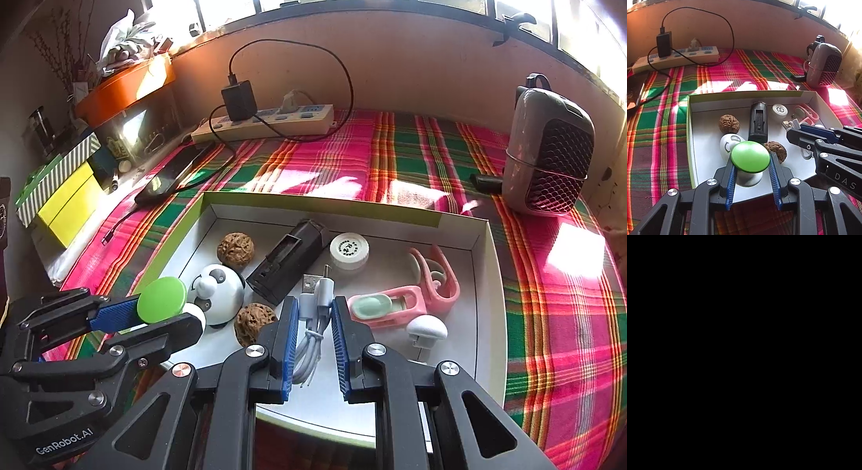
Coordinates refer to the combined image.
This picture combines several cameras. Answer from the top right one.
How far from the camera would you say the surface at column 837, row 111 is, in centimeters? 28.0 cm
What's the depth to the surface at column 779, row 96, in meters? 0.228 m
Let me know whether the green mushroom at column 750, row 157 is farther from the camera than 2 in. yes
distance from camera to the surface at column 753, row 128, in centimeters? 17.4 cm
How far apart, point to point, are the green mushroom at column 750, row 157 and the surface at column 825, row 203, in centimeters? 6.8 cm
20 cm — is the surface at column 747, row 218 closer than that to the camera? yes
